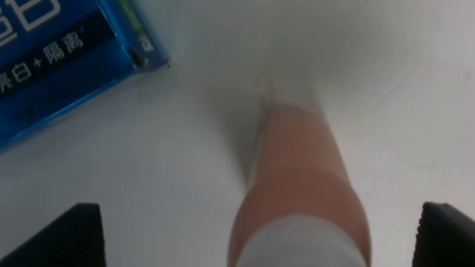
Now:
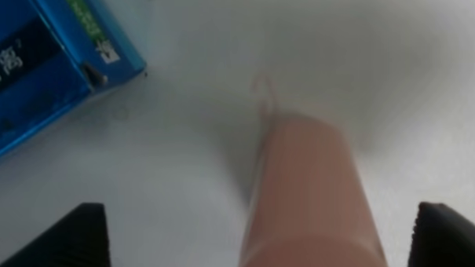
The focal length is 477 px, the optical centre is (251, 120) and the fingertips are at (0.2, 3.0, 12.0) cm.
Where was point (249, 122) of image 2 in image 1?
[249, 110]
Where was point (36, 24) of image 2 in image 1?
[97, 15]
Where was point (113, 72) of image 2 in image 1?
[150, 58]
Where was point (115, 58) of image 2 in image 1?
[151, 48]
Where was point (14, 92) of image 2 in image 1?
[74, 66]
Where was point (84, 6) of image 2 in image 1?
[129, 6]
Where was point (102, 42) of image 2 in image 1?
[142, 35]
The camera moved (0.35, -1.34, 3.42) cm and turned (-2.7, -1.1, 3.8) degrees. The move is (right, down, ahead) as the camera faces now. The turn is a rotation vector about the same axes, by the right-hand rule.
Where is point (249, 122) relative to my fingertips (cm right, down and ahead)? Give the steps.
Same point in image 1: (249, 110)
Lens distortion: small
With the camera's turn undone = (249, 110) rotated by (2.7, 1.1, -3.8) degrees = (257, 87)
Parallax in y = 87 - 122 = -35 px
Pixels from centre = 87 - 120 = -33 px
Depth = (focal length × move down - pixels from centre × move ahead) / parallax = (477 × (-1.34) - (-33) × 3.42) / (-35) = (-639.18 - (-112.86)) / (-35) = -526.32 / (-35) = 15.0 cm
Right of the camera = (x - centre x) × depth / focal length = (249 - 251) × 15.0 / 477 = -0.1 cm
Down from the camera = (y - centre y) × depth / focal length = (122 - 120) × 15.0 / 477 = 0.1 cm
Offset = (right, down, depth) - fingertips = (-0.1, 0.1, 15.0) - (0.2, 3.0, 12.0) = (-0.3, -2.9, 3.0) cm
Would the fingertips close on that exact spot? no
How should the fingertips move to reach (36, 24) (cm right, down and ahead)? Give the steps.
Same point in image 1: (97, 15)
Lens distortion: small
With the camera's turn undone = (97, 15) rotated by (2.7, 1.1, -3.8) degrees = (98, 2)
Parallax in x = 98 - 36 = 62 px
Pixels from centre = 98 - 251 = -153 px
Depth = (focal length × move right - pixels from centre × move ahead) / parallax = (477 × 0.35 - (-153) × 3.42) / 62 = (166.95 - (-523.26)) / 62 = 690.21 / 62 = 11.1 cm
Right of the camera = (x - centre x) × depth / focal length = (36 - 251) × 11.1 / 477 = -5.0 cm
Down from the camera = (y - centre y) × depth / focal length = (24 - 120) × 11.1 / 477 = -2.2 cm
Offset = (right, down, depth) - fingertips = (-5.0, -2.2, 11.1) - (0.2, 3.0, 12.0) = (-5.2, -5.2, -0.9) cm
Would the fingertips close on that exact spot? no
